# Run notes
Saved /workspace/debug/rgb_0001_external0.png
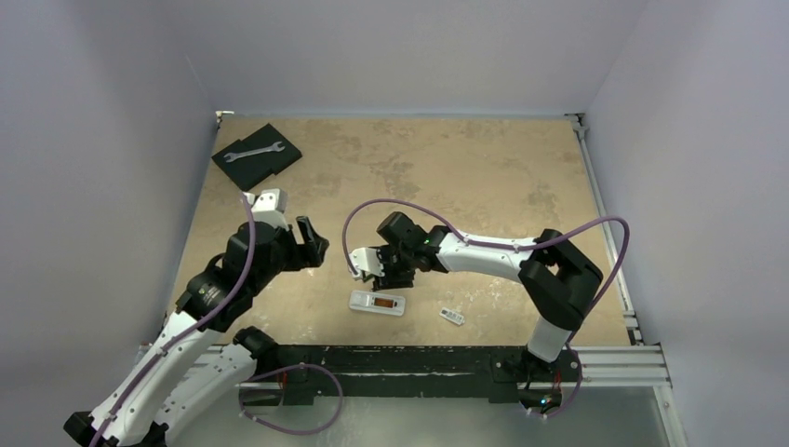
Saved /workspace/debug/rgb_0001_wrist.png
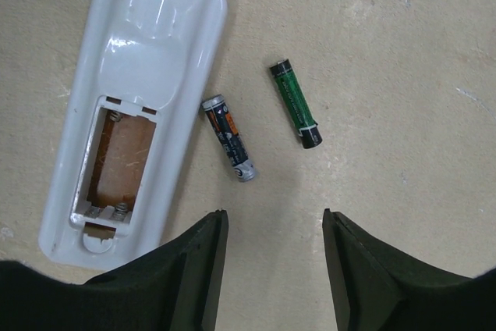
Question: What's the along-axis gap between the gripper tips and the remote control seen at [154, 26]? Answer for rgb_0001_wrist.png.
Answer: 1.5in

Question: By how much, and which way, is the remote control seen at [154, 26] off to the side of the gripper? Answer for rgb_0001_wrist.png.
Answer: Left: 1.8in

